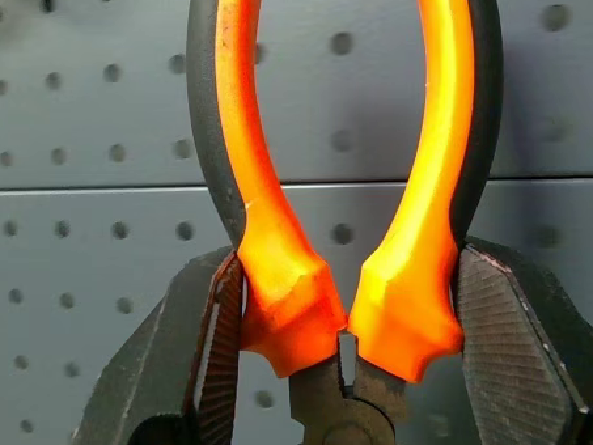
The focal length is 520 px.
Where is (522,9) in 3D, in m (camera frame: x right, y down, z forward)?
(0.057, -0.053, 0.129)

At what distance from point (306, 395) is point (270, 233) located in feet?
0.10

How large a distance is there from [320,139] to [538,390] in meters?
0.10

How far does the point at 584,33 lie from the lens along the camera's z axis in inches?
4.97

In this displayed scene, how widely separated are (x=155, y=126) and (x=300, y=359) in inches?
4.18

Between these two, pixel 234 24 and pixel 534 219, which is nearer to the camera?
pixel 234 24

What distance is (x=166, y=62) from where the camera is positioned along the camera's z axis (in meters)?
0.16

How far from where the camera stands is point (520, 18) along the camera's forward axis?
12.9 centimetres

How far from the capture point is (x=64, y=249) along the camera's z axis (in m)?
0.18

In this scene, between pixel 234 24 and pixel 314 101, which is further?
pixel 314 101

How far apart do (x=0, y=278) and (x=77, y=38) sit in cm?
9.5

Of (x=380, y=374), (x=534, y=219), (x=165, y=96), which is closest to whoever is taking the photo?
(x=380, y=374)

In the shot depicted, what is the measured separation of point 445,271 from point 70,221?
142 mm

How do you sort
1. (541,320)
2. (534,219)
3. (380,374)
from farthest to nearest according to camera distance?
1. (534,219)
2. (380,374)
3. (541,320)

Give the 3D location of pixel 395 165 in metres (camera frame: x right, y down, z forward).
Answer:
(0.028, -0.016, 0.143)

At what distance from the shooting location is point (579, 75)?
12.8 cm

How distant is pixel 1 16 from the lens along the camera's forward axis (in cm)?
18.3

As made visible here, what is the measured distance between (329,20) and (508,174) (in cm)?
6.5

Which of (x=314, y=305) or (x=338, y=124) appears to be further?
(x=338, y=124)

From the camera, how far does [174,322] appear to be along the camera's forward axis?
0.234ft

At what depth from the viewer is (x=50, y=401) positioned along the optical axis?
19.3 centimetres

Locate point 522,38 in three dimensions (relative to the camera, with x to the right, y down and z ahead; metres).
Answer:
(0.057, -0.046, 0.129)

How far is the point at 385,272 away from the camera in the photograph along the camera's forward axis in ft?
0.28
